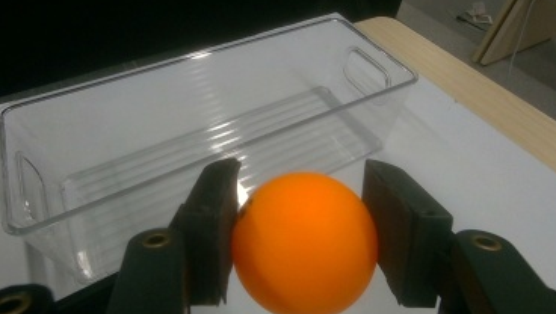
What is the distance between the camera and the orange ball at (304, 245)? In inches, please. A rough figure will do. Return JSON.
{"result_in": 3}
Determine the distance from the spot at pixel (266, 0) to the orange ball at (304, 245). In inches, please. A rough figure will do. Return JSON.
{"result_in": 56}
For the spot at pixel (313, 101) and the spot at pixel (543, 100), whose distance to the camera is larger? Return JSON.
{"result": "spot at pixel (543, 100)"}
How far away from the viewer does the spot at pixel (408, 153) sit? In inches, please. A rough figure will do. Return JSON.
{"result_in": 11}
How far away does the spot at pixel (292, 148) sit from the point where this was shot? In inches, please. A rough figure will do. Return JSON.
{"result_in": 8}
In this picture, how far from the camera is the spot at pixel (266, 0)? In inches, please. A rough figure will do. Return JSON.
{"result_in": 52}
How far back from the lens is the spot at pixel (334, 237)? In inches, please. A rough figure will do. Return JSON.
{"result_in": 3}
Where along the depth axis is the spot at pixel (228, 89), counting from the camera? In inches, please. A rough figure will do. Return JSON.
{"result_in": 11}
